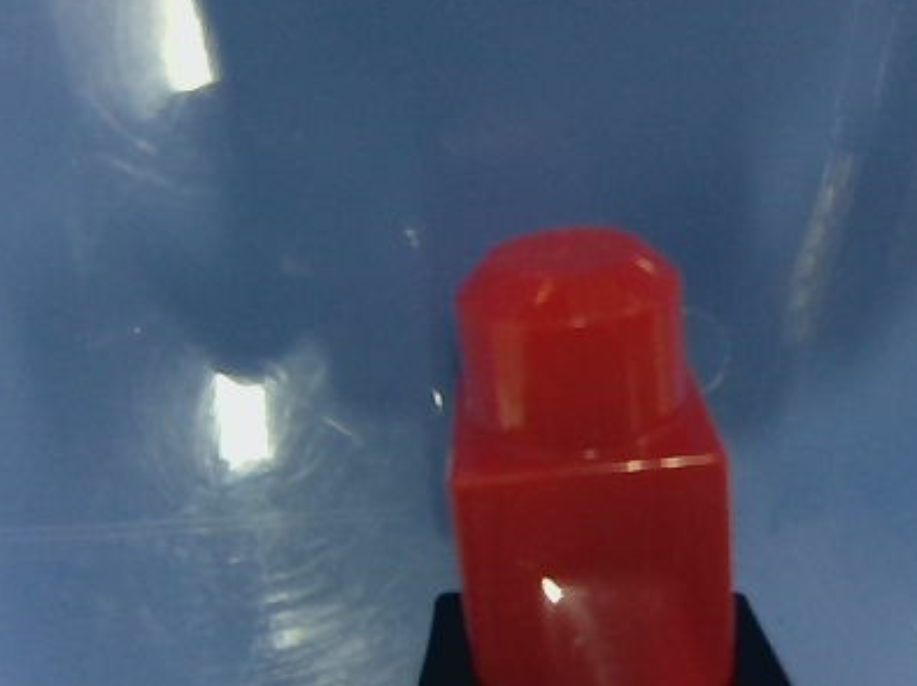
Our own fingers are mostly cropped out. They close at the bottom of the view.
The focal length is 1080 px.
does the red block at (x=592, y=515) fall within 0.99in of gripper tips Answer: No.
